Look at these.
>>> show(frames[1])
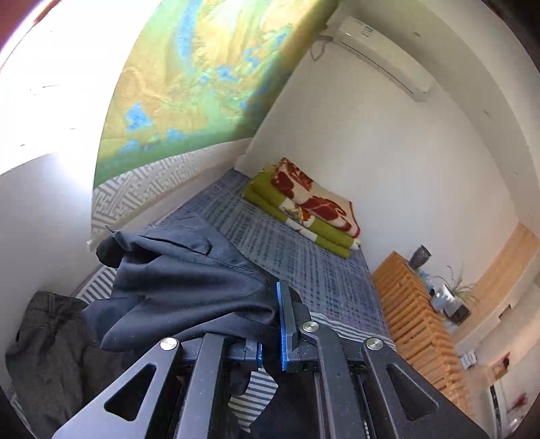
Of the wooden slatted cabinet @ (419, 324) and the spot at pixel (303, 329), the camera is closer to the spot at pixel (303, 329).
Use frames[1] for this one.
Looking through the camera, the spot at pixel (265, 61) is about 698 millimetres away.
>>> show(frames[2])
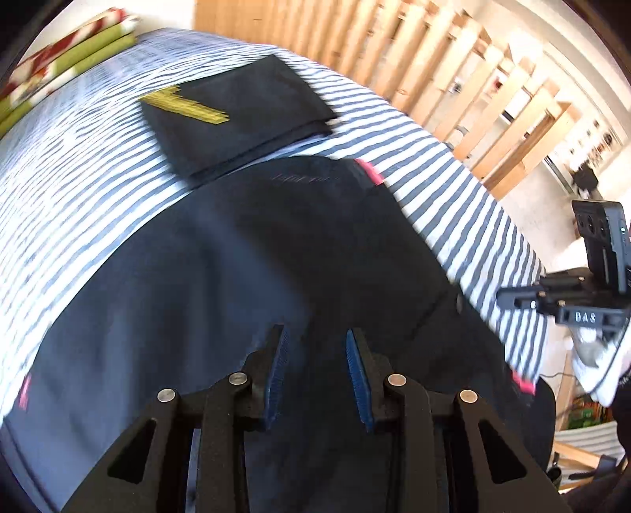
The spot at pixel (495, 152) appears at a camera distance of 339 millimetres.
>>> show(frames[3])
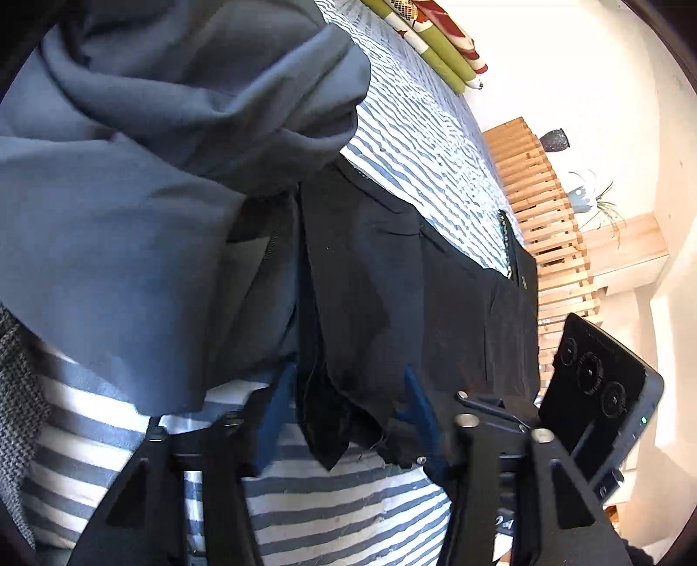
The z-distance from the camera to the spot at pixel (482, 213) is 483 millimetres.
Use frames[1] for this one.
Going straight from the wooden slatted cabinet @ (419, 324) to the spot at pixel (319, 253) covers 803 millimetres.
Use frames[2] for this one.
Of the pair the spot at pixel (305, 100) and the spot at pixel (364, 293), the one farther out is the spot at pixel (305, 100).
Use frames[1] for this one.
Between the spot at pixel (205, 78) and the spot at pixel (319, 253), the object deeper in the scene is the spot at pixel (319, 253).
